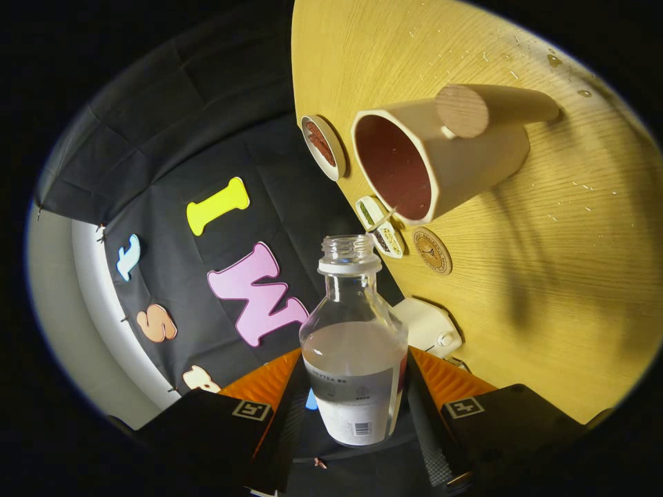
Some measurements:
- the surface at 427,123 depth value: 8.6 centimeters
- the surface at 411,268 depth value: 47.3 centimeters
- the surface at 237,186 depth value: 83.6 centimeters
